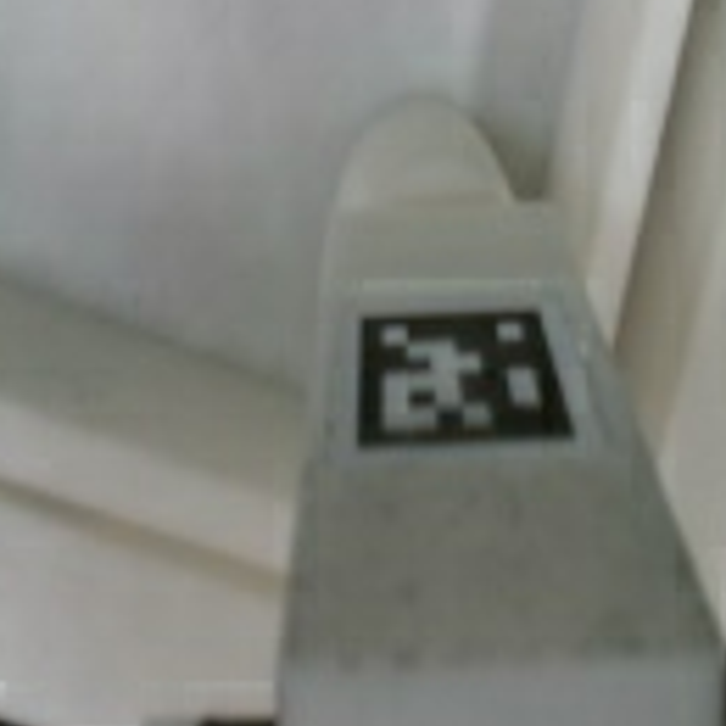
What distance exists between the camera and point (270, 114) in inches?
5.87

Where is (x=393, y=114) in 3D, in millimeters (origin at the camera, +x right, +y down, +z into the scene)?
(5, -24, 150)

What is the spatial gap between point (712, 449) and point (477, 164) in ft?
0.146

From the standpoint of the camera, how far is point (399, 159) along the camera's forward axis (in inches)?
5.60

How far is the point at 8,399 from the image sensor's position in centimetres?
12.4

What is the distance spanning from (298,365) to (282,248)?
0.042 ft

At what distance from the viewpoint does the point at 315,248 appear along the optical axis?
6.09 inches

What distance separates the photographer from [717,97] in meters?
0.125

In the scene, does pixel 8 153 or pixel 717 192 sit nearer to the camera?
pixel 717 192

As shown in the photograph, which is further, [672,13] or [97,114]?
[97,114]

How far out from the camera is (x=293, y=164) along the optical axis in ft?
0.496

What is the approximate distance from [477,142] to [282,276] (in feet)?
0.120

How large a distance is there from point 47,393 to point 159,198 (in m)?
0.030

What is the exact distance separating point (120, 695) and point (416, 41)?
75 mm

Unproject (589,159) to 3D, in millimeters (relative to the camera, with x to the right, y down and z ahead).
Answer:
(37, -19, 140)

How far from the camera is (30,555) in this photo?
128 mm

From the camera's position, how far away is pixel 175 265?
0.153 meters

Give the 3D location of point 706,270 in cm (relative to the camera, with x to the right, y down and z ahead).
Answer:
(5.1, -0.8, 12.8)

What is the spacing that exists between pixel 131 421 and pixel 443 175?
0.169 ft

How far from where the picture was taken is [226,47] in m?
0.146
